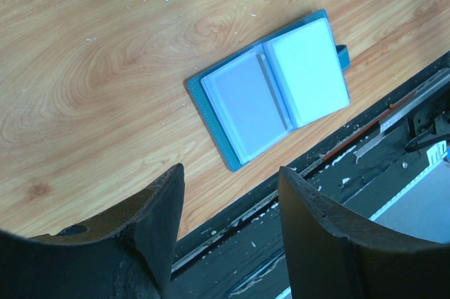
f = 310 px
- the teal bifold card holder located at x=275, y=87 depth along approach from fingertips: 0.148 m
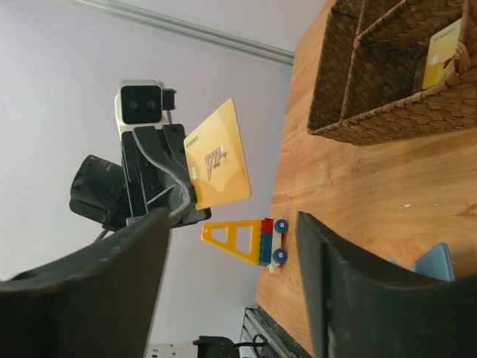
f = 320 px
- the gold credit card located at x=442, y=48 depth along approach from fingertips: 0.194 m
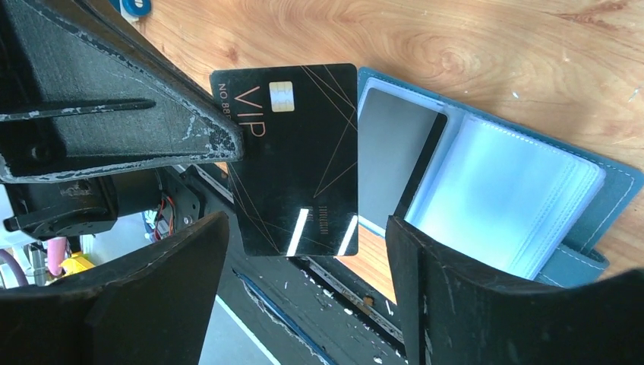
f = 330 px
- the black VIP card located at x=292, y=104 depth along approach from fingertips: 0.018 m
